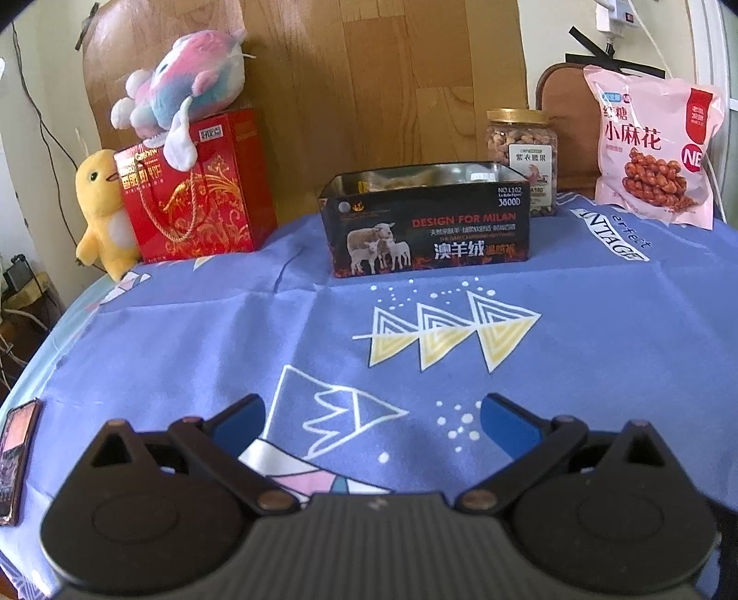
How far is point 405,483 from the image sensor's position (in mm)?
161

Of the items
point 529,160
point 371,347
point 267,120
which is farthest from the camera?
point 267,120

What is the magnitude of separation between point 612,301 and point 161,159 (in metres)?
0.53

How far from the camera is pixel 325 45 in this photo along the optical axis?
1.201 ft

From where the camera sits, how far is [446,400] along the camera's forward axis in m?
0.20

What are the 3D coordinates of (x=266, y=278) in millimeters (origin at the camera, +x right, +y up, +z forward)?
(-116, 40, 345)

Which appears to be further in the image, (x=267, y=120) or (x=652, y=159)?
(x=267, y=120)

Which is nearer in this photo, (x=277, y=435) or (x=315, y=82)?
(x=277, y=435)

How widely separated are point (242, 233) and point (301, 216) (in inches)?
4.48

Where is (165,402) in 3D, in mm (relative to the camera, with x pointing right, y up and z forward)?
(-164, -67, 222)

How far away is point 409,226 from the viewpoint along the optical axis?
0.30 m

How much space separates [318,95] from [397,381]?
42.3 cm

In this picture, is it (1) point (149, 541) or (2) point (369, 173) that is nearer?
(1) point (149, 541)

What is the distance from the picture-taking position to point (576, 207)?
1.370 ft

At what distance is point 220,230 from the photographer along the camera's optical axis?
41.1 centimetres

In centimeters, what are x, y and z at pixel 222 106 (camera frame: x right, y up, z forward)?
(-19.9, 26.7, 34.5)

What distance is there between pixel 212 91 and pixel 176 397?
1.128 feet

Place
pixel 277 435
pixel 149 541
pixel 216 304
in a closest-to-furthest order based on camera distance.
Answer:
pixel 149 541 < pixel 277 435 < pixel 216 304

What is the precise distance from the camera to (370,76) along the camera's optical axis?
1.307 feet

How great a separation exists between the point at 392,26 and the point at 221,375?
1.561ft

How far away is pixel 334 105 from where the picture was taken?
0.43 meters

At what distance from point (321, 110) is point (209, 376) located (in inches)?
15.67

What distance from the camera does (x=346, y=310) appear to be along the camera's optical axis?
0.28 metres
